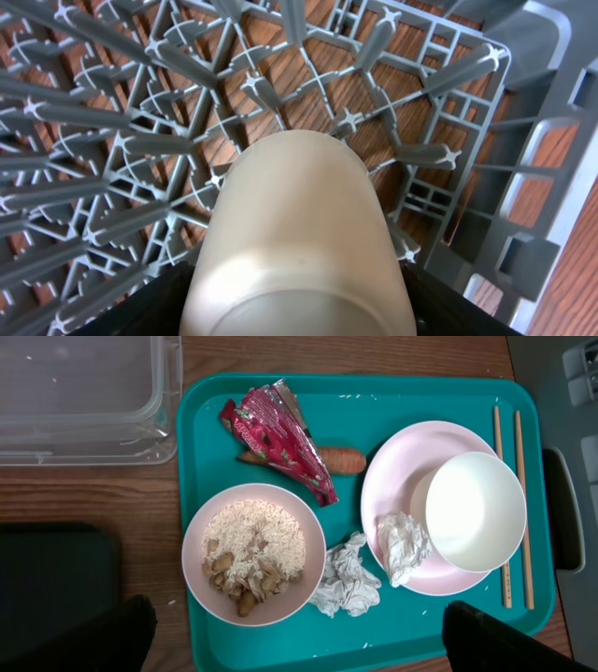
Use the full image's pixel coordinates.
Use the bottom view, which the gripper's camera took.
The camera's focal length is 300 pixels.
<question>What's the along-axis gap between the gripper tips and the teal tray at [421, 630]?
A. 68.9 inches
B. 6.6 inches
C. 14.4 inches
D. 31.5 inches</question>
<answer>B.</answer>
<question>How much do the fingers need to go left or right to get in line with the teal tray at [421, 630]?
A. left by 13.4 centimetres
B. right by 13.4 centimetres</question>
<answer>B.</answer>
